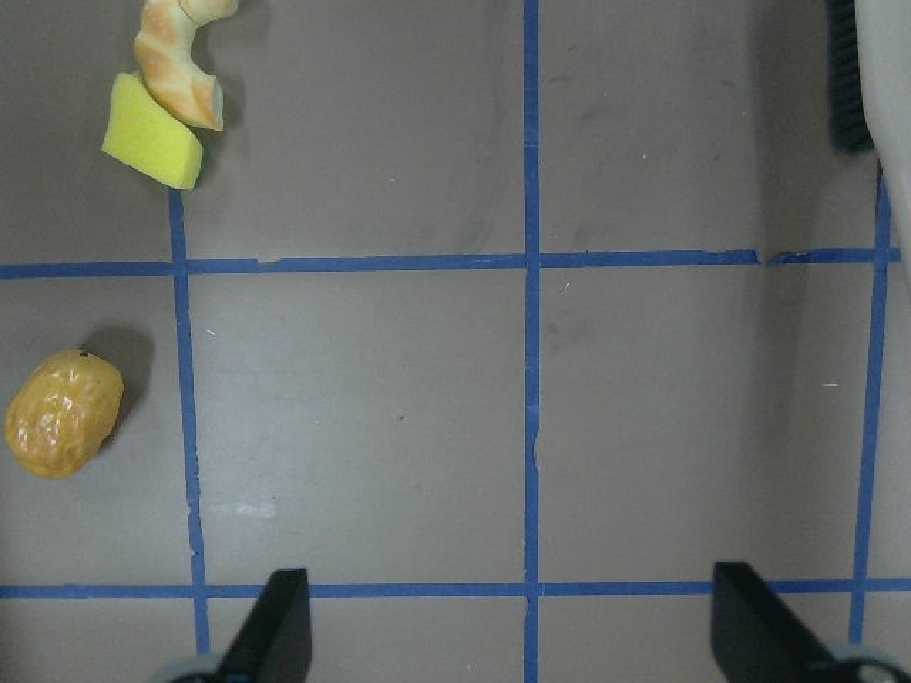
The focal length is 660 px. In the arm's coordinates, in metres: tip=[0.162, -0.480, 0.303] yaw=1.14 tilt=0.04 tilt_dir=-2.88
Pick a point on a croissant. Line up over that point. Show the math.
Croissant: pixel (191, 93)
Going straight down, the gripper lands at: (488, 396)
Offset right in the picture ≈ -0.186 m
Offset up in the picture ≈ 0.203 m
Picture right, in the arm's axes = (cos(yaw), sin(yaw)) = (cos(1.14), sin(1.14)) = (0.418, 0.909)
Picture up, in the arm's axes = (-sin(yaw), cos(yaw)) = (-0.909, 0.418)
Move = offset right × picture right + offset up × picture up = -0.186 × (0.418, 0.909) + 0.203 × (-0.909, 0.418) = (-0.262, -0.084) m
New position = tip + move = (0.162, -0.480) + (-0.262, -0.084) = (-0.100, -0.564) m
Length of the move = √((-0.262)² + (-0.084)²) = 0.275 m
Lined up to begin with (within 0.02 m)? 0.275 ≥ 0.02, so no
